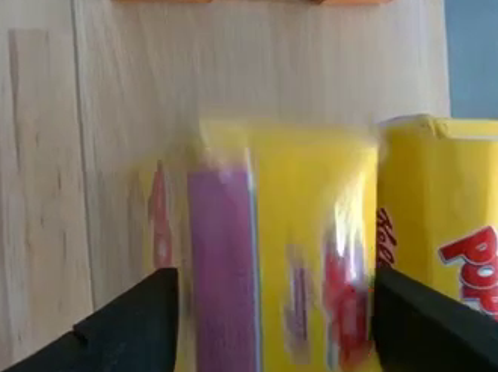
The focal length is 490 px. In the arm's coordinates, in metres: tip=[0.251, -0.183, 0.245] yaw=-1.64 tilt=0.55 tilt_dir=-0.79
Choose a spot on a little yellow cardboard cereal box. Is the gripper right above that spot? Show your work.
Little yellow cardboard cereal box: pixel (276, 292)
Where the gripper would land: (280, 285)
Offset right in the picture ≈ -0.008 m
Offset up in the picture ≈ 0.000 m
Picture right, in the arm's axes = (cos(yaw), sin(yaw)) = (cos(-1.64), sin(-1.64)) = (-0.069, -0.998)
Picture up, in the arm's axes = (-sin(yaw), cos(yaw)) = (0.998, -0.069)
Move = offset right · picture right + offset up · picture up = -0.008 · (-0.069, -0.998) + 0.000 · (0.998, -0.069) = (0.001, 0.008) m
Goal = tip + move = (0.251, -0.183) + (0.001, 0.008) = (0.252, -0.175) m
Distance to move = √(0.001² + 0.008²) = 0.008 m
Lined up (within 0.02 m)? 0.008 < 0.02, so yes
